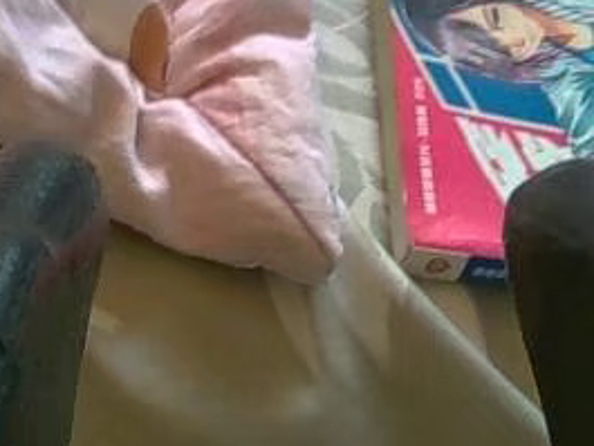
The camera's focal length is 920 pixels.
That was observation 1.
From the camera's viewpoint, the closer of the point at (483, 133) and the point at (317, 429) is the point at (317, 429).
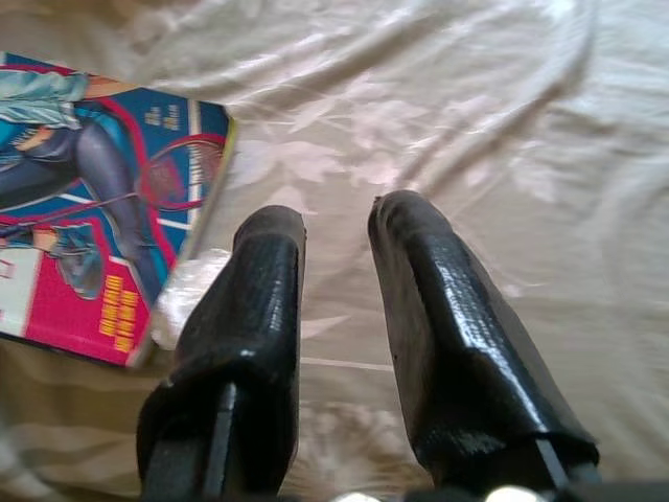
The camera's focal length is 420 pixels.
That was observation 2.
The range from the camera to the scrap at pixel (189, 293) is 21.6 cm.
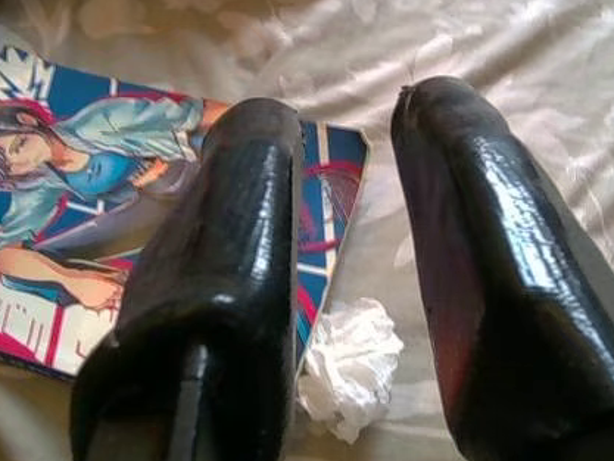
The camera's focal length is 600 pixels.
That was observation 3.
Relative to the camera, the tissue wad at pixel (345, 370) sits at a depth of 25.5 cm.
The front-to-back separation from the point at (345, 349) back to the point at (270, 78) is 8.6 cm.
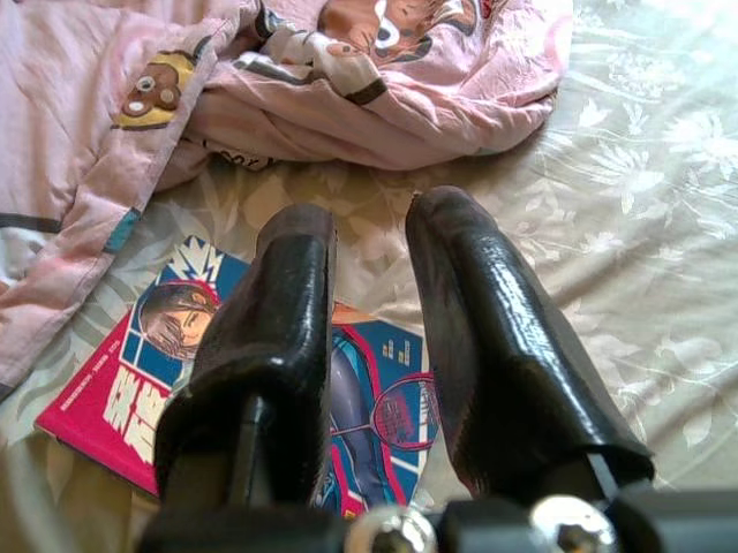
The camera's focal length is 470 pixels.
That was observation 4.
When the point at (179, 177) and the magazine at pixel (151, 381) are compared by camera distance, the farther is the point at (179, 177).
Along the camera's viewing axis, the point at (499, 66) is 43.8 cm out.
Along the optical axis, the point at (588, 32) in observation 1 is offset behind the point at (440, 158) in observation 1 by 4.8 cm.
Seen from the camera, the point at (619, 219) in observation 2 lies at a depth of 29.7 cm.
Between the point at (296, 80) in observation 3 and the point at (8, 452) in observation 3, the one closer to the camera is the point at (8, 452) in observation 3.
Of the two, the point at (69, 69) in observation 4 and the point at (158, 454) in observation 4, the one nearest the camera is the point at (158, 454) in observation 4.
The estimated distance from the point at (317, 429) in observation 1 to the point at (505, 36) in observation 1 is 15.0 cm.
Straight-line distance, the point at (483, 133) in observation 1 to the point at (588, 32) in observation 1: 7.1 cm.
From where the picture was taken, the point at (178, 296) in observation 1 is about 23.8 cm away.
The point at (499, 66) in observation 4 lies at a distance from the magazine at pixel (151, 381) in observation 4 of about 40.0 cm.
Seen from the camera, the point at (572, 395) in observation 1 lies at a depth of 8.9 cm.
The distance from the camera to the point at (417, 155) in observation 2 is 29.3 cm.
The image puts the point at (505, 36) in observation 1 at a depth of 31.0 cm.
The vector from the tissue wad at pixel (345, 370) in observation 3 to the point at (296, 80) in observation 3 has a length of 17.6 cm.
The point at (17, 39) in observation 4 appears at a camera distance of 35.3 cm.
